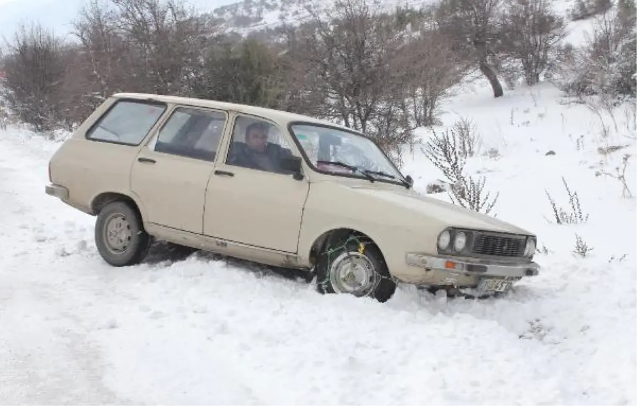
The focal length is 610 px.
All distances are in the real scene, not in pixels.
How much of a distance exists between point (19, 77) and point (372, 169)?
33.0m

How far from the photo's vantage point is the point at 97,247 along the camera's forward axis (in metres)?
6.14

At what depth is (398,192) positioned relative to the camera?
5.54 meters

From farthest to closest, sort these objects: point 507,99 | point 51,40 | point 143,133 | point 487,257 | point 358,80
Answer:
point 51,40 > point 507,99 > point 358,80 > point 143,133 > point 487,257

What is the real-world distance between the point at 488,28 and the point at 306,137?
24.5 m

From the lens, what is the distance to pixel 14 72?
1314 inches

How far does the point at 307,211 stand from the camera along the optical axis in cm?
506

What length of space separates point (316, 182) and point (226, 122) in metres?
1.19

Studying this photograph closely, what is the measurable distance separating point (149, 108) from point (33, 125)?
30752 millimetres

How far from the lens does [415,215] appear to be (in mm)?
4711

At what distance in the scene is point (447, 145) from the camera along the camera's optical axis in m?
9.04

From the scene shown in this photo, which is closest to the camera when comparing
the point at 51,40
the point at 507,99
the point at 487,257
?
the point at 487,257

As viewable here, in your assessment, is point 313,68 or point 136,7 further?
point 136,7

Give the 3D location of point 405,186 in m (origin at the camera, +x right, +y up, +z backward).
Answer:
(0.86, 0.16, -5.98)

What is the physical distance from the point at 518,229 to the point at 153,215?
11.0 ft

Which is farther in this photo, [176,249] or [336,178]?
[176,249]

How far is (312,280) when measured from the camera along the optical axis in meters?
5.37

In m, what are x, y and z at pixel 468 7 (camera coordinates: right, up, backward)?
(6.95, 9.06, -28.00)

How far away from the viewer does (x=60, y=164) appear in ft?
20.8

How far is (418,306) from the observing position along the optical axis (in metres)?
4.72

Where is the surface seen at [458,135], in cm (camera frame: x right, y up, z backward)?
(372, 180, -1612)

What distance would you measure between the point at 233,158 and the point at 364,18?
13575 mm

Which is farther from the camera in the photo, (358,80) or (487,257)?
(358,80)
